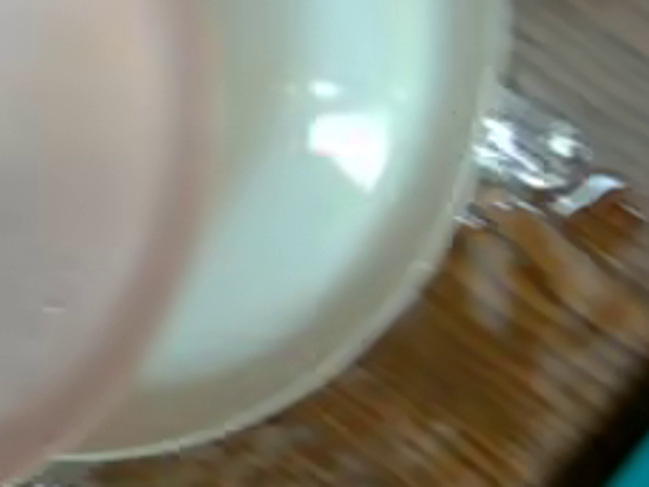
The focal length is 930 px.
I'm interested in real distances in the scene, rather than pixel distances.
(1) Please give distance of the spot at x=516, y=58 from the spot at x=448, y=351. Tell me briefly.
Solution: Best guess: 69 mm.
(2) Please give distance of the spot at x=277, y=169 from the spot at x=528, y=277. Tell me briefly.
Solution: Best guess: 65 mm.
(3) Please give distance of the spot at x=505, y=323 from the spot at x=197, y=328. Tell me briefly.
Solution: Best guess: 73 mm.
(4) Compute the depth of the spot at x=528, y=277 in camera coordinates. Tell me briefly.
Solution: Looks like 229 mm.
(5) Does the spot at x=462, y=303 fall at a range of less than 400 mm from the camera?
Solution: yep
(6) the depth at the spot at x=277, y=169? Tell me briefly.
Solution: About 212 mm from the camera.
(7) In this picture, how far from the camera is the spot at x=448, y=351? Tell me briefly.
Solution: The spot at x=448, y=351 sits about 232 mm away.
